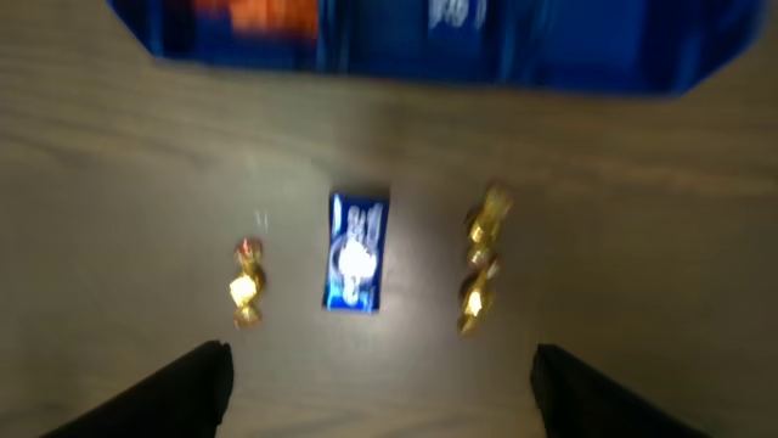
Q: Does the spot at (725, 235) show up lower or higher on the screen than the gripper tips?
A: higher
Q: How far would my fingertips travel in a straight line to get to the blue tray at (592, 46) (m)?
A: 0.25 metres
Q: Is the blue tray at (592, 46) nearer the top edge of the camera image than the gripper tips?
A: yes
